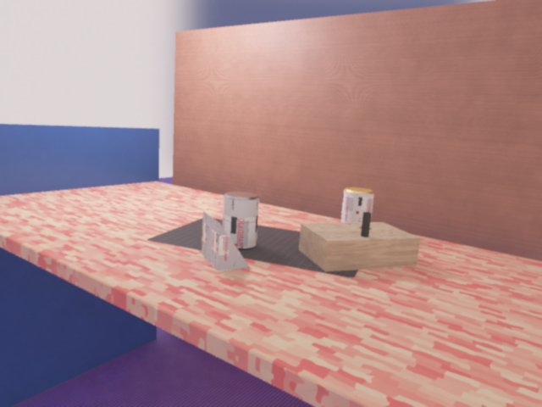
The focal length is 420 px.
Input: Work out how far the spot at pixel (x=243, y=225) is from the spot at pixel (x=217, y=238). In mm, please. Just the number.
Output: 122
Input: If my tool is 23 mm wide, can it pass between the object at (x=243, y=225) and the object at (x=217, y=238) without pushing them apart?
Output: No.
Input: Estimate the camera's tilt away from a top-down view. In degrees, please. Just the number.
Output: 79
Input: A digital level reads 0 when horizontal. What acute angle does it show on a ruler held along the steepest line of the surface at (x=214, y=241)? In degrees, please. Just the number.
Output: 90
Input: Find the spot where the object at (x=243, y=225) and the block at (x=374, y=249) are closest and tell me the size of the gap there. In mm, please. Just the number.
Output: 90
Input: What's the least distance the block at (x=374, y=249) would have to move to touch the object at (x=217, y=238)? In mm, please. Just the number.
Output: 132
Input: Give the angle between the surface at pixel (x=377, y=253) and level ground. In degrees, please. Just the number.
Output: 90
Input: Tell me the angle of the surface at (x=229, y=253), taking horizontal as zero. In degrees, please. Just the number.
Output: 90
